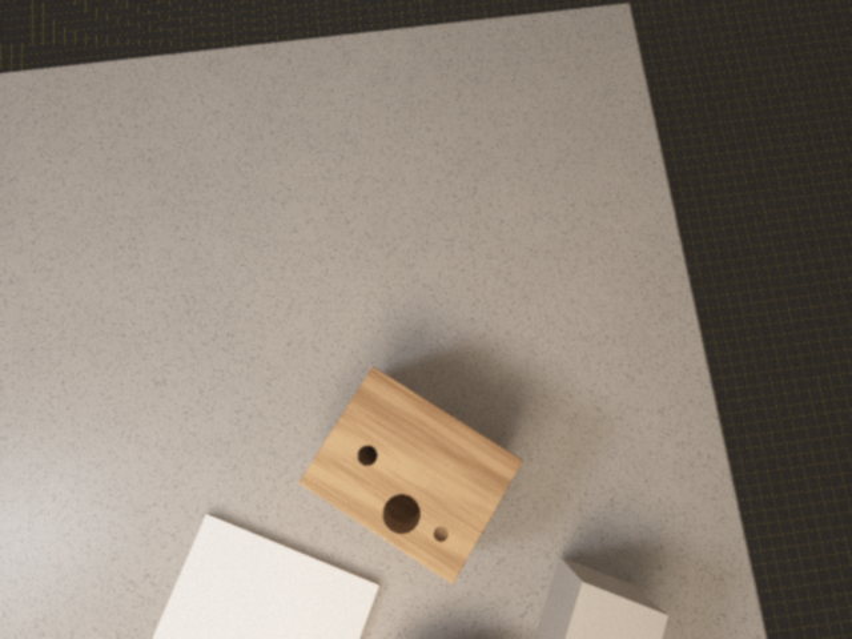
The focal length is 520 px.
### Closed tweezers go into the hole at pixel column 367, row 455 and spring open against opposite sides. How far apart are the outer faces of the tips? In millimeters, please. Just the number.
10

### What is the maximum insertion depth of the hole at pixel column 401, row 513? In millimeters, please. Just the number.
31

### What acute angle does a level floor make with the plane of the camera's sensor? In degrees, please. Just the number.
10

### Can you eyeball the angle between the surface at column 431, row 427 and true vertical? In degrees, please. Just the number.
90

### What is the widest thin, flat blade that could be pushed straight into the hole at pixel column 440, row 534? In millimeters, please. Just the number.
7

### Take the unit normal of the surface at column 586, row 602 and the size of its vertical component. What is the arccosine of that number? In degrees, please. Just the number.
0

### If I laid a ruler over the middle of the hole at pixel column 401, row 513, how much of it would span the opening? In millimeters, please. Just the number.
19

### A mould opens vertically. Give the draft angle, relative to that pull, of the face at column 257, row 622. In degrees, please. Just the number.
90

